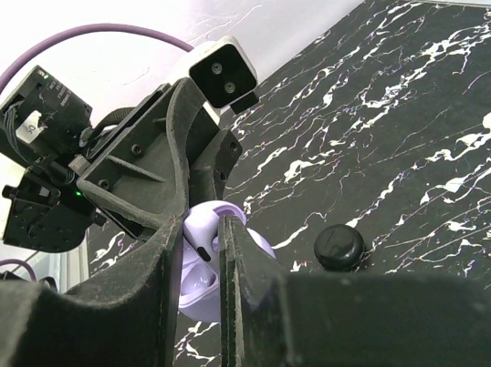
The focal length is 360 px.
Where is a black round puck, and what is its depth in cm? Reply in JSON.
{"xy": [339, 246], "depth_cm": 35.3}
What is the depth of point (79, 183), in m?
0.20
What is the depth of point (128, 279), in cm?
7.9
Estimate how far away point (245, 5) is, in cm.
65.1
